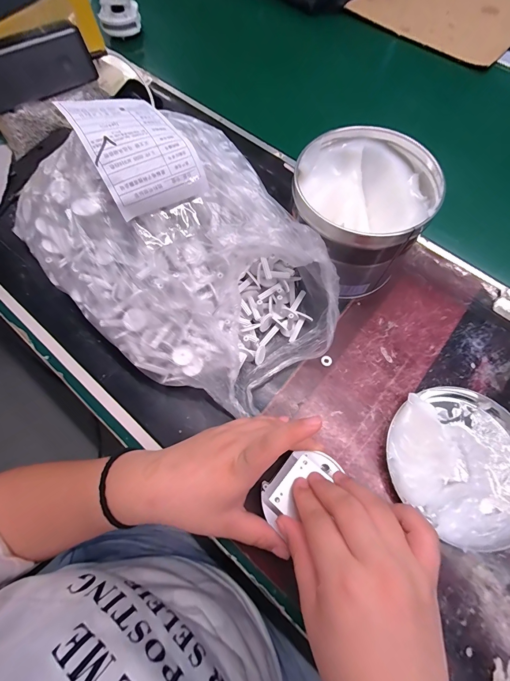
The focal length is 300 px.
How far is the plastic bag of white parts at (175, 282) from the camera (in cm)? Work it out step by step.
Opposite edges: (69, 135), (286, 368)
Physical span ≈ 28.2 cm
Apparent span = √((286 − 69)² + (368 − 135)²) = 318 px
Distance = focal length × physical span / apparent span = 300 × 28.2 / 318 = 26.6 cm
